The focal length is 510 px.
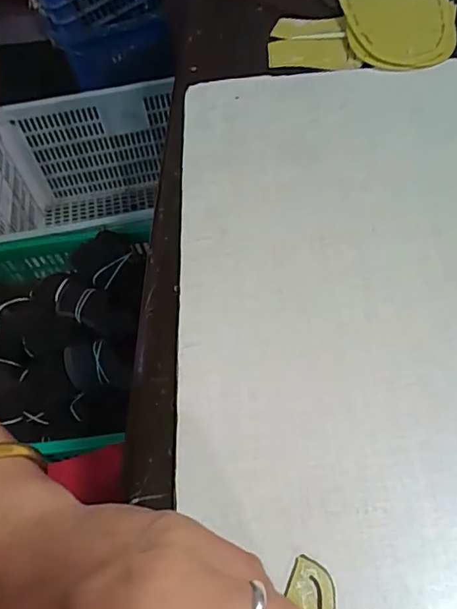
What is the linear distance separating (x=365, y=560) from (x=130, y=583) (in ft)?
0.38

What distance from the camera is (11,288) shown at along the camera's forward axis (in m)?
1.02

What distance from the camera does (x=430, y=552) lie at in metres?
0.23

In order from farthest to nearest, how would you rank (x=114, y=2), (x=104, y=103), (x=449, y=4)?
1. (x=114, y=2)
2. (x=104, y=103)
3. (x=449, y=4)

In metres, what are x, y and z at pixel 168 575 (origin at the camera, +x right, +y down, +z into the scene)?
(-0.020, 0.091, 0.172)

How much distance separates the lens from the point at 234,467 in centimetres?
25.9

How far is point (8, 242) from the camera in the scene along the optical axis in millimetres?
978

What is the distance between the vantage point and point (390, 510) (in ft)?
0.79

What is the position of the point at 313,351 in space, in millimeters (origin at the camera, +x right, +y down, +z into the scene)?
(49, 27, 293)

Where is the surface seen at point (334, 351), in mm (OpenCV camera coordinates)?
(61, 27, 290)

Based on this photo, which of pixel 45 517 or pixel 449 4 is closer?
pixel 45 517

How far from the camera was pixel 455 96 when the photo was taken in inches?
16.10

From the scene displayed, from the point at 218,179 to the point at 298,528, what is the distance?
250mm

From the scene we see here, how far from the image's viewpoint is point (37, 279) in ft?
3.45

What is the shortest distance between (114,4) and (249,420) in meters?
1.55

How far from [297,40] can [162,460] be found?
1.320 ft

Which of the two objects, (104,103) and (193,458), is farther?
(104,103)

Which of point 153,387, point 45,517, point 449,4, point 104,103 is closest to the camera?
point 45,517

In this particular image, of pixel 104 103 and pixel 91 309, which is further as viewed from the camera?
pixel 104 103

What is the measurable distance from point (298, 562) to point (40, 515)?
11.5 cm

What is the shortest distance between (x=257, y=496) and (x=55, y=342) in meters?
0.71

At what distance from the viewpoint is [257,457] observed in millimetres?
260

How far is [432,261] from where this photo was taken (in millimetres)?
321
